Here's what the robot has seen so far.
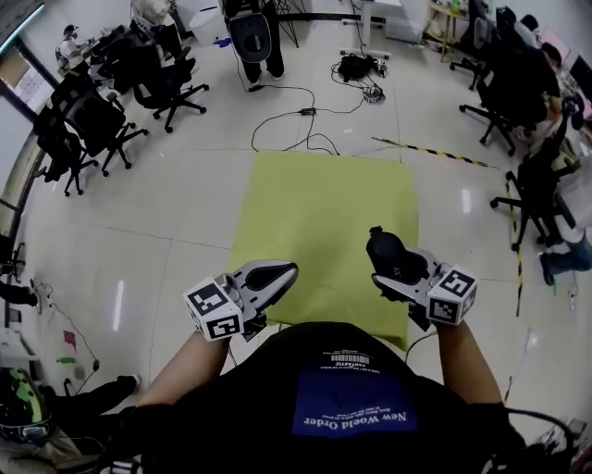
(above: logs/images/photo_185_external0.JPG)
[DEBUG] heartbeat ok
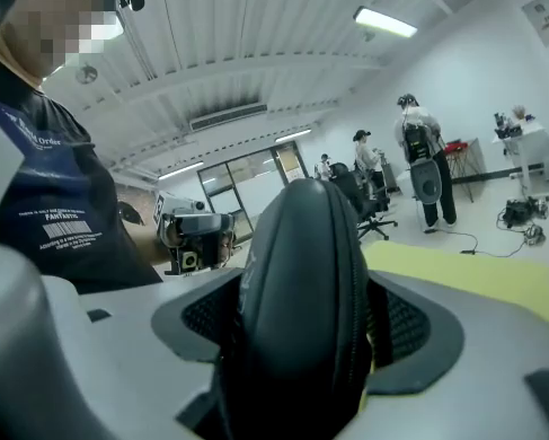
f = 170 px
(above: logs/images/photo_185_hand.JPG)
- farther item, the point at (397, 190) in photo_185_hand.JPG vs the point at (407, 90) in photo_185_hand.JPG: point at (397, 190) in photo_185_hand.JPG
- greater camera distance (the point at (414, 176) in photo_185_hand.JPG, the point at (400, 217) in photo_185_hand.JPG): point at (400, 217) in photo_185_hand.JPG
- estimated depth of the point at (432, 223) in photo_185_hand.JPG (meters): 1.55
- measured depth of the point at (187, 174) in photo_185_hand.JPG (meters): 4.95
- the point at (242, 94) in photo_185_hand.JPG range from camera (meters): 2.57
